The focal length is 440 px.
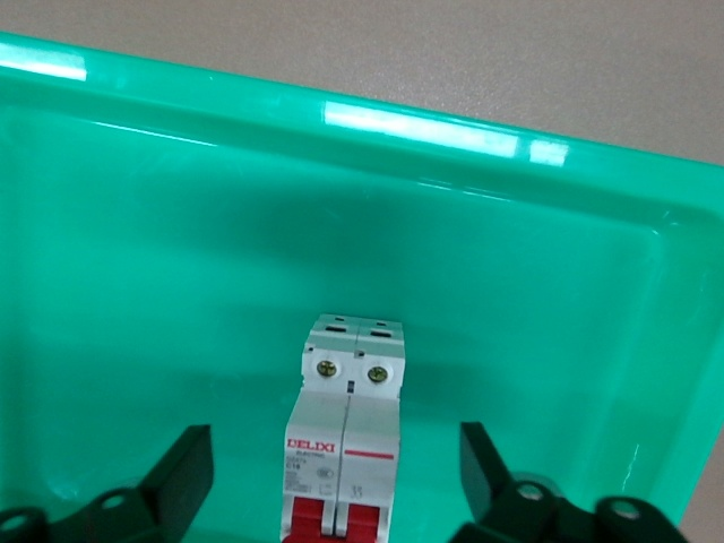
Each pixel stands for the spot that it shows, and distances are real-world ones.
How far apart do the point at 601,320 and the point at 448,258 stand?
71 mm

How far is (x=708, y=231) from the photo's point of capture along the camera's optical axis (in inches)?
6.06

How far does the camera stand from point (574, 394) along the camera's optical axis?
7.63 inches

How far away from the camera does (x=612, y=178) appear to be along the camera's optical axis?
14.5cm

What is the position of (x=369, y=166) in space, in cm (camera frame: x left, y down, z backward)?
(-0.2, -4.3, -17.6)

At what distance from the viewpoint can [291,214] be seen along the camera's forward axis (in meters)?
0.183

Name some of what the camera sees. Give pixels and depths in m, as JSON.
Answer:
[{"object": "circuit breaker", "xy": [345, 430], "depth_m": 0.133}]

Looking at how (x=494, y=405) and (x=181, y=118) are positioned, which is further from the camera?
(x=494, y=405)

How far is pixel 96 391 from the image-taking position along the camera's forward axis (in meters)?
0.209

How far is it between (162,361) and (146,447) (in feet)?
0.159

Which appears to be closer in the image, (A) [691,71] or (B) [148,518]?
(B) [148,518]

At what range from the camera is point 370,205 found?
0.180m

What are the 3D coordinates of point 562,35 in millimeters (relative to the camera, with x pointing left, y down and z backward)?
(-74, -88, -161)

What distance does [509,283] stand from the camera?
0.184m

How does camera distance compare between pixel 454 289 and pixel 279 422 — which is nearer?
pixel 454 289

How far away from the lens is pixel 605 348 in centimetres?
18.8

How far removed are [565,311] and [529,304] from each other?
0.015 metres

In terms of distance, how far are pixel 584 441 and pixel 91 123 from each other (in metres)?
0.255
